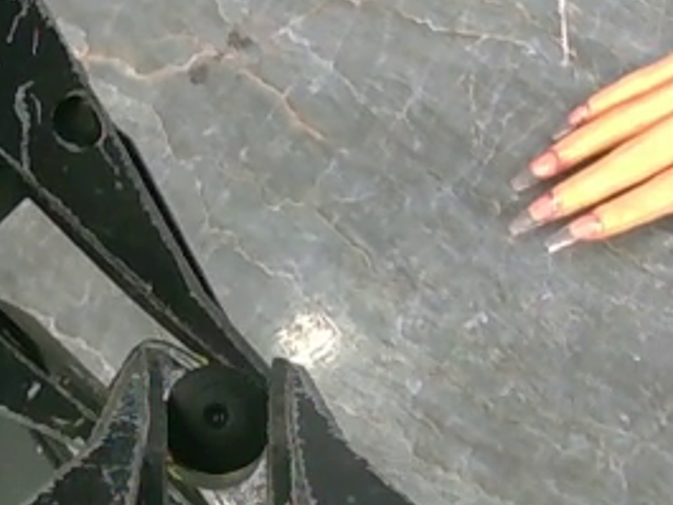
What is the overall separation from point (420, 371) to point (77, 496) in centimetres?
35.2

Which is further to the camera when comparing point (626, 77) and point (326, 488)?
point (626, 77)

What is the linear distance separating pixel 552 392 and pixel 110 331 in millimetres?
200

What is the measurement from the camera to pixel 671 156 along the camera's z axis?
429 mm

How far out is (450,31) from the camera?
0.482 meters

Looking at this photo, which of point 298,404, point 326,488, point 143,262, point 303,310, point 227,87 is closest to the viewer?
point 326,488

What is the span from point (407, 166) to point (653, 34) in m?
0.128

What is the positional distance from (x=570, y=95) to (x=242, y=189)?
0.157 m

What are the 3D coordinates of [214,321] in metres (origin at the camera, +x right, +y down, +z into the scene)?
(-0.021, 0.012, 0.168)

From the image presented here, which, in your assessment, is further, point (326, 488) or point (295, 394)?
point (295, 394)

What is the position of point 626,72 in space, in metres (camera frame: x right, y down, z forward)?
(0.131, -0.082, 0.467)

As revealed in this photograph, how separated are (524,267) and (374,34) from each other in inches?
5.34

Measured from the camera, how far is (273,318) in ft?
1.486

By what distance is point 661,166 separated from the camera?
429 millimetres

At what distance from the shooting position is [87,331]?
1.513 feet

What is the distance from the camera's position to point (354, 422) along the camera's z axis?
436mm

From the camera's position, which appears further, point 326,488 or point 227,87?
point 227,87

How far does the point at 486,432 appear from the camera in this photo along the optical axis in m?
0.429

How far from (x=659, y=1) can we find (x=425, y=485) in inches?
9.74

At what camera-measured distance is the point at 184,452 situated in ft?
0.420

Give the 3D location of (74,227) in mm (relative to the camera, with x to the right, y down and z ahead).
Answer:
(-41, -4, 153)

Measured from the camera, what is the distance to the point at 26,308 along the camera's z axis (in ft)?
1.536

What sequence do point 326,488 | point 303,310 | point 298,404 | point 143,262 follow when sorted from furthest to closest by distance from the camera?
point 303,310, point 143,262, point 298,404, point 326,488
